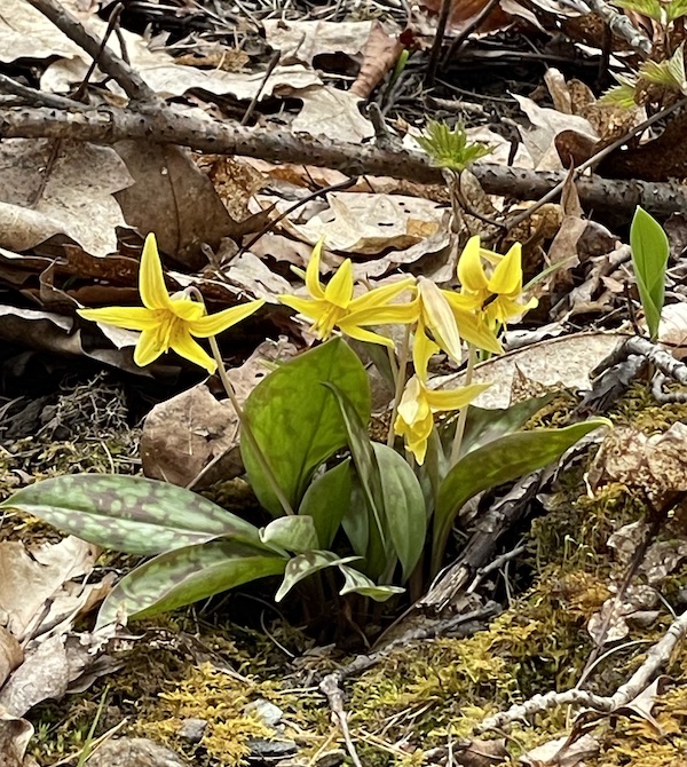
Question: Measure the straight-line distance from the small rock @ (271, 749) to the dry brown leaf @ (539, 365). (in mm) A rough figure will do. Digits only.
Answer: 205

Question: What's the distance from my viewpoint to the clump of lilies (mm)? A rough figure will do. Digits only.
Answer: 453

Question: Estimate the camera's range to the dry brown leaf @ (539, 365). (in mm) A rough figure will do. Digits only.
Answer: 581

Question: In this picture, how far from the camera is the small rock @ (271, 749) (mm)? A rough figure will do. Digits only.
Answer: 432

